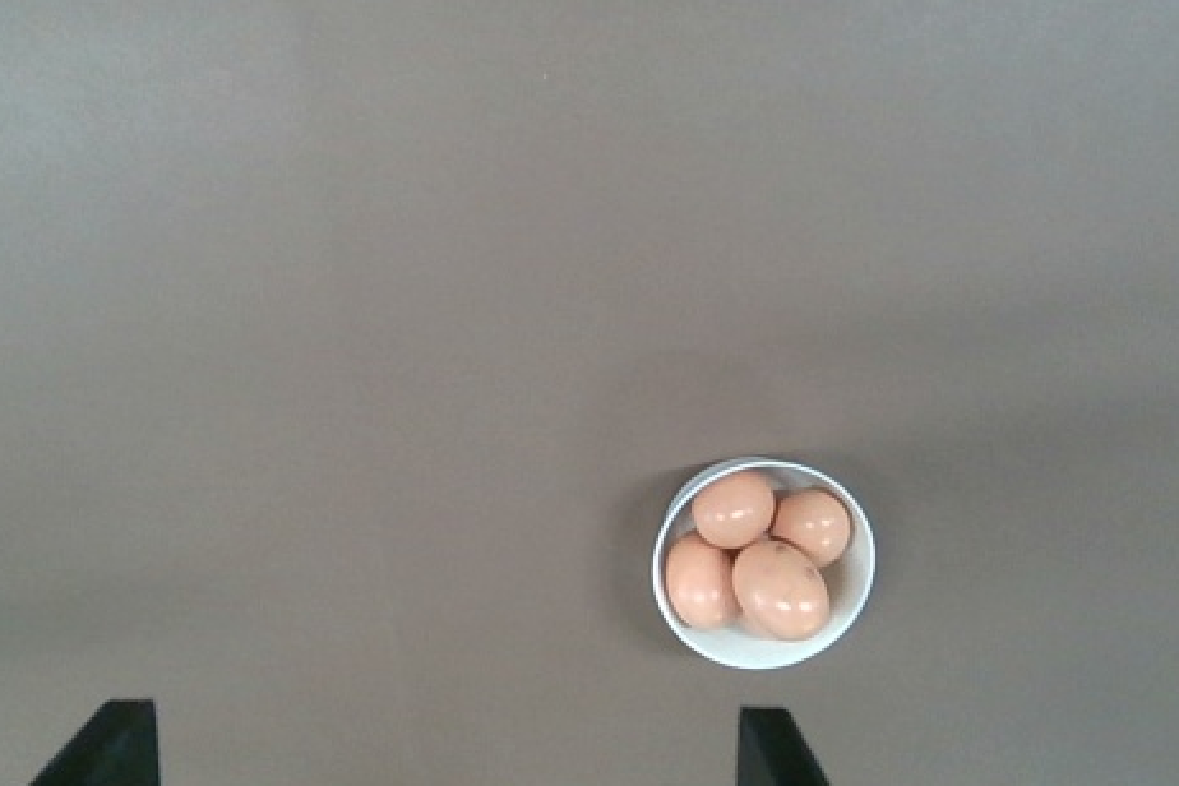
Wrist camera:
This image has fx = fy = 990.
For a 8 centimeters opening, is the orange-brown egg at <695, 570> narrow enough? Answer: yes
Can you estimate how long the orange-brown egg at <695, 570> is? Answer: The estimated length of the orange-brown egg at <695, 570> is 5.0 centimeters.
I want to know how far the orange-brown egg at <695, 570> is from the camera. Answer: The orange-brown egg at <695, 570> has a depth from the camera of 52.4 centimeters.
